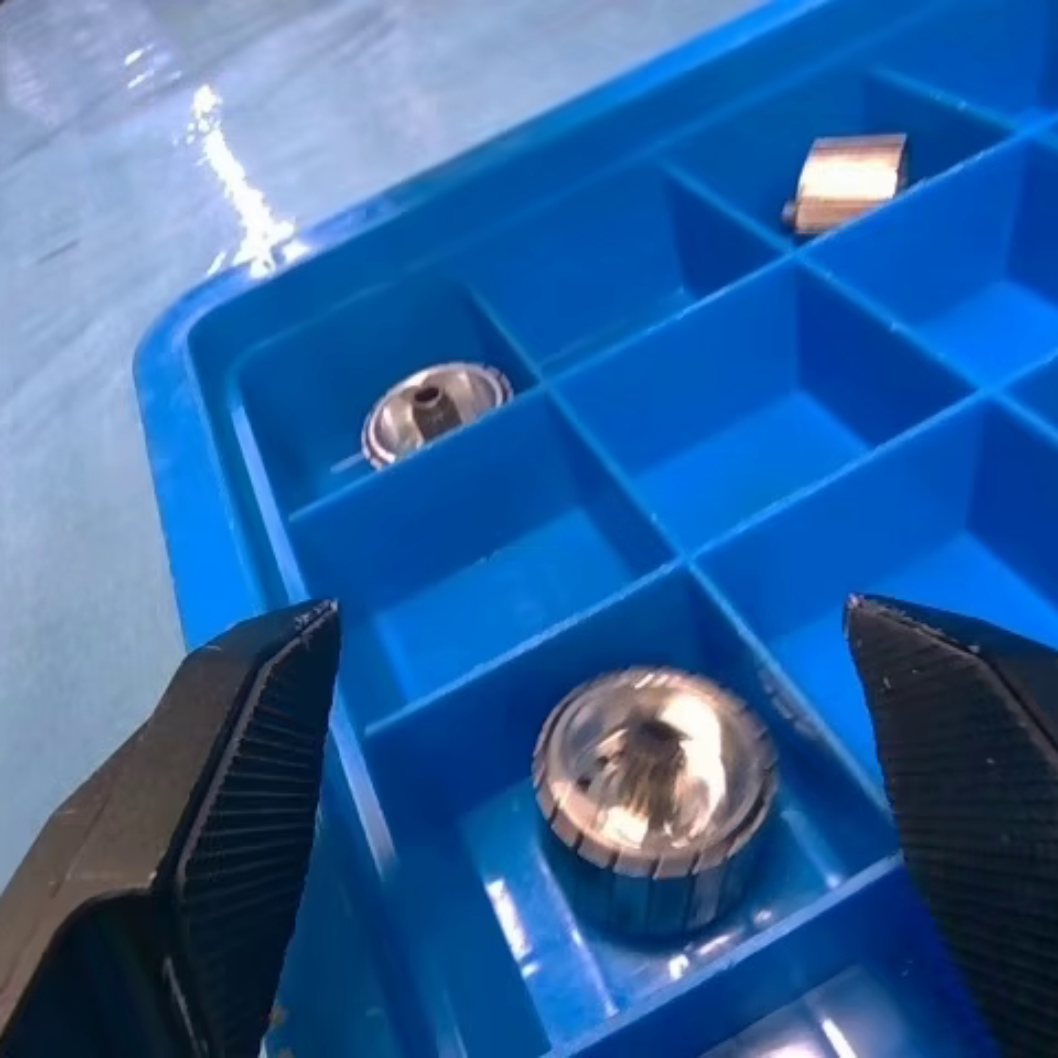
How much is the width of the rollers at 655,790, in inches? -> Around 1.3 inches
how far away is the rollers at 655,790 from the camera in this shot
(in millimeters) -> Around 123 millimeters
